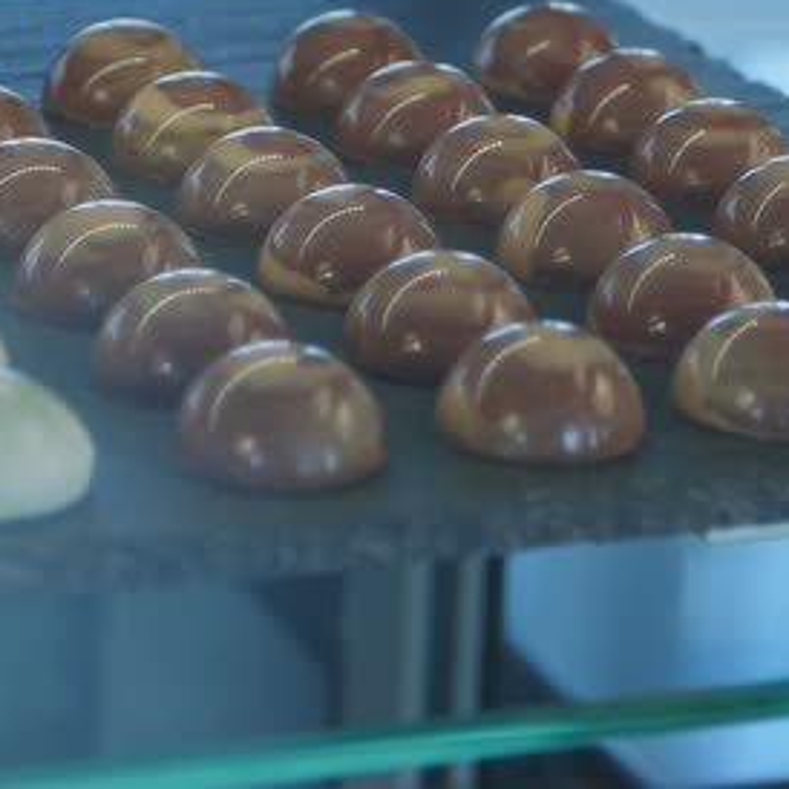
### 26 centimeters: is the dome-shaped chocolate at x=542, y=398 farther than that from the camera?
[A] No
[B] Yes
[B] Yes

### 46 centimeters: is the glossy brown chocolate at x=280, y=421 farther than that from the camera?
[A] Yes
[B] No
[A] Yes

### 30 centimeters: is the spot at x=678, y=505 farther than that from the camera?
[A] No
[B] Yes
[B] Yes

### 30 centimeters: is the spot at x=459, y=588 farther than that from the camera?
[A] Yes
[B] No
[A] Yes

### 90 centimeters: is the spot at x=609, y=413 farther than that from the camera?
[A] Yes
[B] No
[B] No

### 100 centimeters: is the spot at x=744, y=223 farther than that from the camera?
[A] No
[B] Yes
[A] No

